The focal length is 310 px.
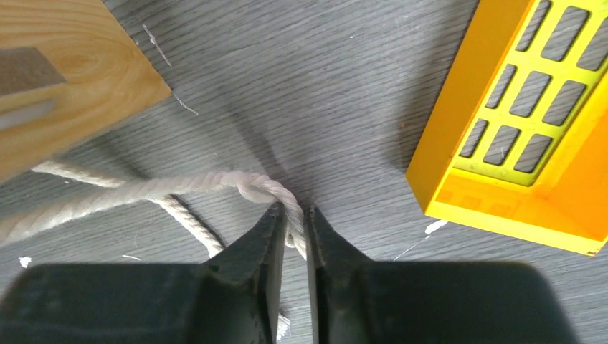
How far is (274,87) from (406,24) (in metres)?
0.054

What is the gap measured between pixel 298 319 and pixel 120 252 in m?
0.108

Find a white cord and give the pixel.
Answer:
[179, 185]

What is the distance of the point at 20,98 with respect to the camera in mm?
66

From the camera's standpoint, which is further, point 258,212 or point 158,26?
point 258,212

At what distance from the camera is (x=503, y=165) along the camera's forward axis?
0.430 feet

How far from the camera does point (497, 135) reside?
0.127m

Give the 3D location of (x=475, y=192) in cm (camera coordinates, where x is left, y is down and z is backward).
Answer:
(-6.8, 0.6, -12.0)

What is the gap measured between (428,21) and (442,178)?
0.190 ft

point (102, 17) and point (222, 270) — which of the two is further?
point (102, 17)

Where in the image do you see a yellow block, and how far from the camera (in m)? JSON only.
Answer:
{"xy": [516, 122], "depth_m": 0.123}

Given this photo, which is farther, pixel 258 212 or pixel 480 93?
pixel 258 212

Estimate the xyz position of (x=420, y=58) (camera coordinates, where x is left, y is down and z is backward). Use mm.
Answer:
(-46, -44, -117)

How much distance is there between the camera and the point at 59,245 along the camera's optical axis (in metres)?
0.169

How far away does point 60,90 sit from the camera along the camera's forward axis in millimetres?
78

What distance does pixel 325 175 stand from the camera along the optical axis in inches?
5.53

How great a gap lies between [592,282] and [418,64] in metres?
0.148

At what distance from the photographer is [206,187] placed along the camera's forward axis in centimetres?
14.4

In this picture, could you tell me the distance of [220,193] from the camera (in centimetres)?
14.8
